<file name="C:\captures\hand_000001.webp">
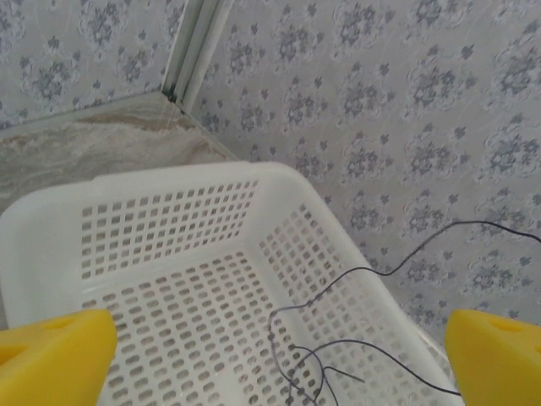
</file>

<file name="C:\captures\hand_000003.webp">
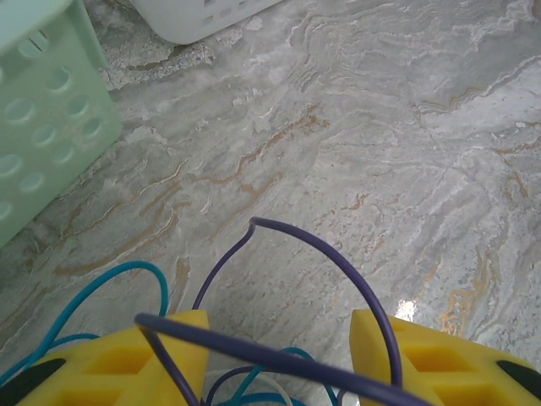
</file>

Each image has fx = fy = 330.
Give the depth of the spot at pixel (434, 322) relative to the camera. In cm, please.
14.6 centimeters.
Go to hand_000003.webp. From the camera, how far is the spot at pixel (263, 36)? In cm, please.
18.6 centimeters.
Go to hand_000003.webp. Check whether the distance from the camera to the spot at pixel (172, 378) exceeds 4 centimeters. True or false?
True.
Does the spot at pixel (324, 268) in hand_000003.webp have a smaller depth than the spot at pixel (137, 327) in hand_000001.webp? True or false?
True.
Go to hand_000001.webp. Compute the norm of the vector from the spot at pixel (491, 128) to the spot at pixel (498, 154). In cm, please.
3.1 centimeters.
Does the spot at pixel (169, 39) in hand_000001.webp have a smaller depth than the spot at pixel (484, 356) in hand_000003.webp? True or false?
False.
